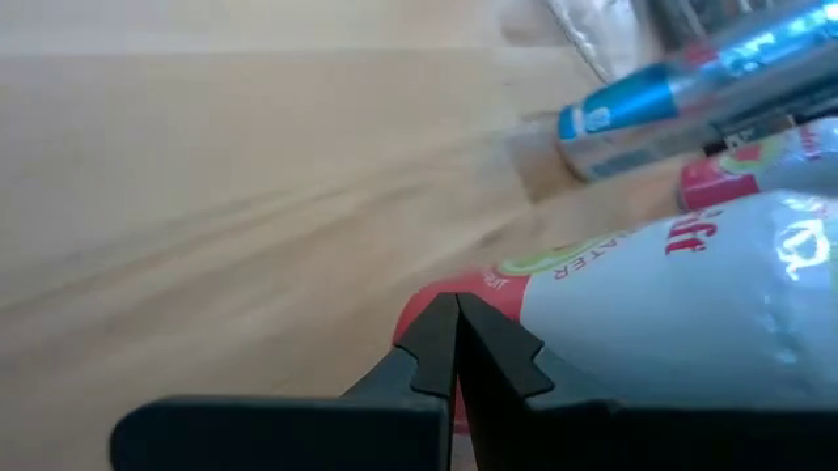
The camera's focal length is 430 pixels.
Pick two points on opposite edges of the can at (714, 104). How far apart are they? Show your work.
Actual size ≈ 4.6 cm
Edges: (686, 49), (730, 135)
Size in pixels = sqrt((730 - 686)^2 + (135 - 49)^2) = 97 px
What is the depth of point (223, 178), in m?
0.13
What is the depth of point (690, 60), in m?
0.20
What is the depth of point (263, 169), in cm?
13.5
